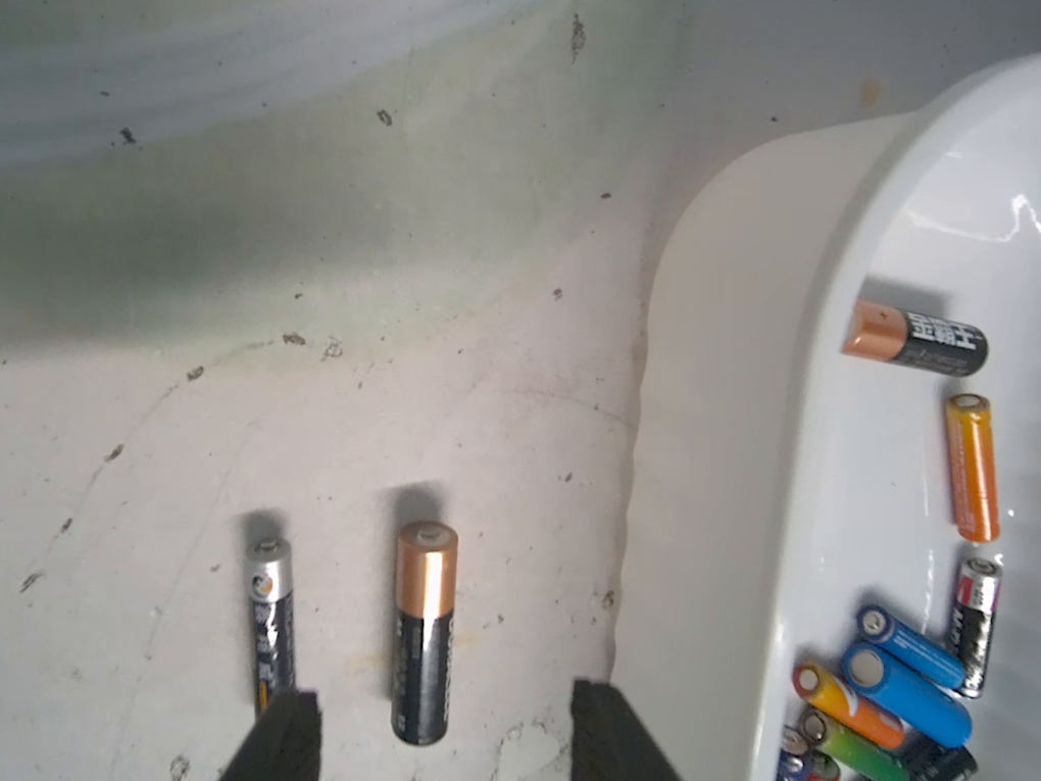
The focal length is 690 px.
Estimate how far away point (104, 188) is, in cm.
13.3
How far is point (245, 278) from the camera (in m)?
0.144
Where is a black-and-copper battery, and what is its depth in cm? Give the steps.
Location: (426, 633)
Opposite edges: (417, 745), (428, 521)
Size in the image = sqrt((428 - 417)^2 + (745 - 521)^2) = 224 px
Physical size ≈ 5.1 cm
Distance from the camera = focal length * physical size / size in the image = 690 * 5.1 / 224 = 15.7 cm
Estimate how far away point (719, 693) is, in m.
0.127
